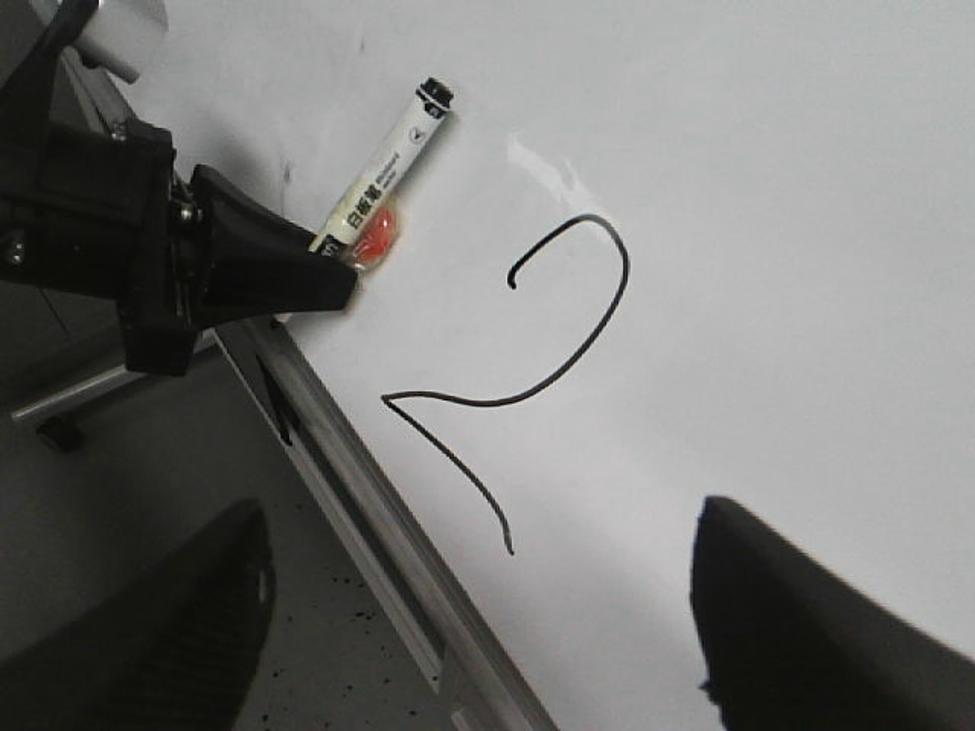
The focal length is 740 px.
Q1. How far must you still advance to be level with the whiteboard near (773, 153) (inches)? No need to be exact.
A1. 6 inches

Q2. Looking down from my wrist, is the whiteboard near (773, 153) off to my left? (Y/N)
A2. N

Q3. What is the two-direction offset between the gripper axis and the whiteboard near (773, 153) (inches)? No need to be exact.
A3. 4 inches right, 2 inches up

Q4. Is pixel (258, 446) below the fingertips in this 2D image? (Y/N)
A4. N

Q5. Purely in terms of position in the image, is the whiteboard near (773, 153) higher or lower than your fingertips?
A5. higher

